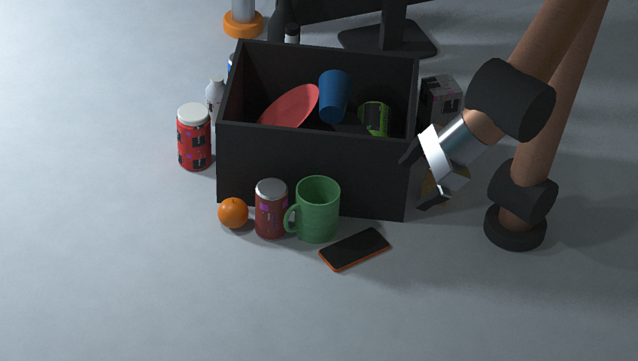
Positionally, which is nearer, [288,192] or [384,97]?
[288,192]

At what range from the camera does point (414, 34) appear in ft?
9.595

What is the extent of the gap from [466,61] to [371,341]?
0.960 meters

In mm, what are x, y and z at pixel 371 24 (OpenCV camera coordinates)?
(136, -406, 2966)

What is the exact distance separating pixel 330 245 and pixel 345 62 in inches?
16.87

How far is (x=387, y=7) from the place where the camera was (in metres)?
2.776

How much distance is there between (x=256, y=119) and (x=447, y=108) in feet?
1.485

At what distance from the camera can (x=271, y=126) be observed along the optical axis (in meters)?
2.291

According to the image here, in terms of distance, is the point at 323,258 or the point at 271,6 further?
the point at 271,6

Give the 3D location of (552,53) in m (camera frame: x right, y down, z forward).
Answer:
(0.378, -0.205, 1.847)

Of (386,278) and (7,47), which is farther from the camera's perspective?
(7,47)

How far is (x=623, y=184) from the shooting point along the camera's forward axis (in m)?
2.544

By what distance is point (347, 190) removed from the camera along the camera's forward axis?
7.791ft

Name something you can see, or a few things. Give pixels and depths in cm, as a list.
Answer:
- plate (291, 107): 250.6 cm
- cup (333, 95): 239.1 cm

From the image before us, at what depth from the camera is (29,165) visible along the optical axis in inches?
98.34

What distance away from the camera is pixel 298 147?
2.310 metres

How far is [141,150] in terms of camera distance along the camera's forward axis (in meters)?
2.554

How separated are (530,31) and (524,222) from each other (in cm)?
58.3
